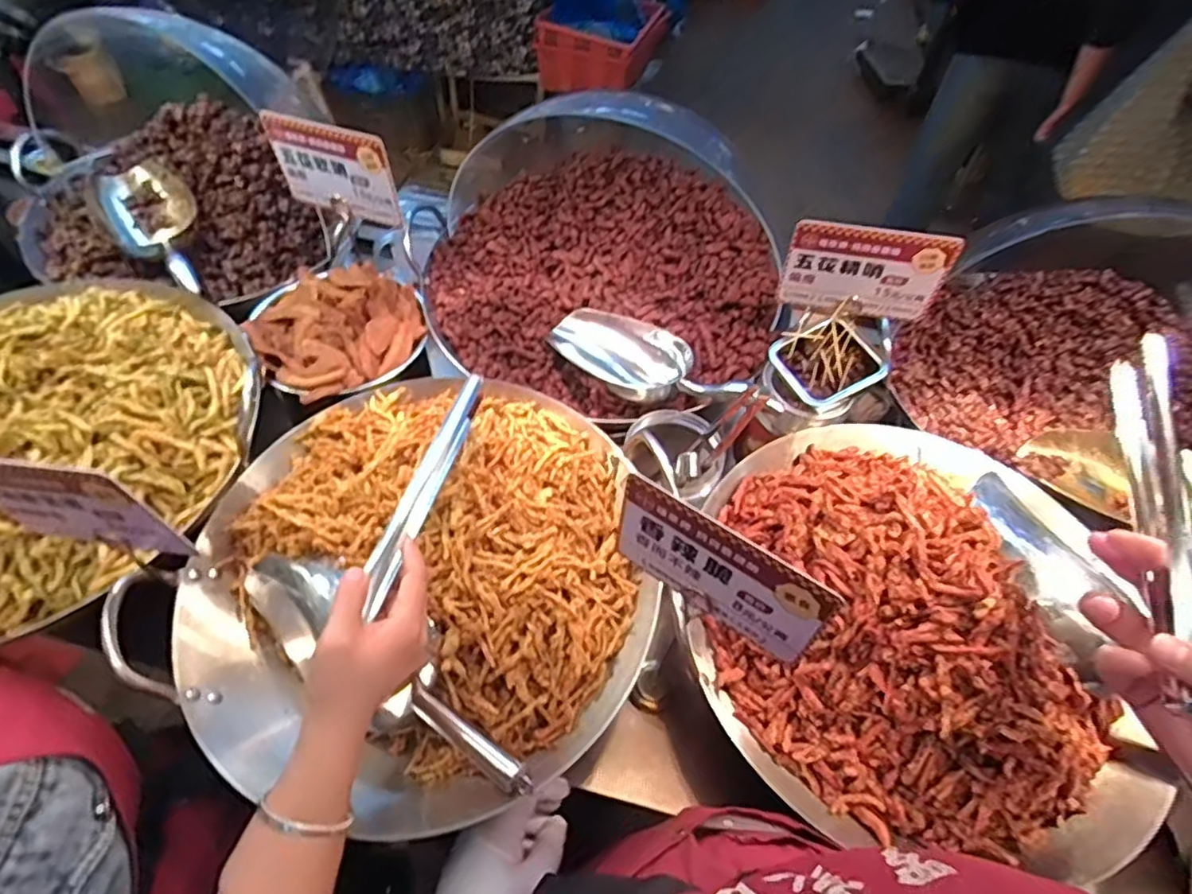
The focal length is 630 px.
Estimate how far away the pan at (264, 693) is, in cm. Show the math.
Opposite edges: (223, 780), (606, 433)
Actual size ≈ 45.0 cm
Apparent size = √((606 − 223)² + (780 − 433)²) = 517 px
Distance = focal length × actual size ÷ apparent size = 630 × 45.0 ÷ 517 = 54.8 cm
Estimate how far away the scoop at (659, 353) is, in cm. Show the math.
Opposite edges: (570, 313), (725, 400)
Actual size ≈ 19.6 cm
Apparent size = √((725 − 570)² + (400 − 313)²) = 178 px
Distance = focal length × actual size ÷ apparent size = 630 × 19.6 ÷ 178 = 69.4 cm
